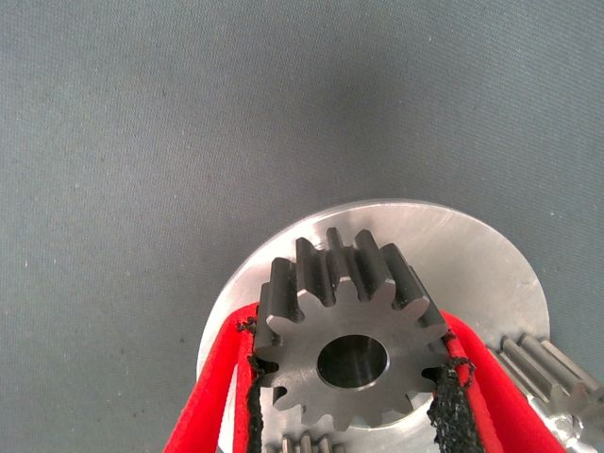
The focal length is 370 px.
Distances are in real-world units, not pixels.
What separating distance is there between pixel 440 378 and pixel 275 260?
0.166 feet

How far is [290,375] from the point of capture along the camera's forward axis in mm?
80

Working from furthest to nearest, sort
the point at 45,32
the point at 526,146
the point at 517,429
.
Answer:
the point at 526,146 → the point at 45,32 → the point at 517,429

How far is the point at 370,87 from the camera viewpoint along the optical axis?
116mm

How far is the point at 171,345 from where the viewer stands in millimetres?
135

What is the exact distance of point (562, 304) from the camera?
148 millimetres

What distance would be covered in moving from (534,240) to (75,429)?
0.19 meters

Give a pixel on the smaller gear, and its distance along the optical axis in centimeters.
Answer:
[312, 327], 7.6 centimeters

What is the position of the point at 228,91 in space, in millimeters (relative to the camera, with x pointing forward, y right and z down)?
(112, -24, -43)

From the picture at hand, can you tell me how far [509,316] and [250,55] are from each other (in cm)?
13.0

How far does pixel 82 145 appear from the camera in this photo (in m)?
0.11

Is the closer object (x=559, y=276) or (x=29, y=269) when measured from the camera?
(x=29, y=269)

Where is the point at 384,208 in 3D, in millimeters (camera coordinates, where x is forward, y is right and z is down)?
(121, 25, -8)

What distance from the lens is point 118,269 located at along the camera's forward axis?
0.408ft

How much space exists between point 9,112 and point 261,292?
92mm

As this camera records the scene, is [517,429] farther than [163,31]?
No

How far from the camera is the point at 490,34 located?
0.12 metres

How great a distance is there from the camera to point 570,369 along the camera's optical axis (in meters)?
0.12

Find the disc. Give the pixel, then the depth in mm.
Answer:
(452, 236), 126 mm
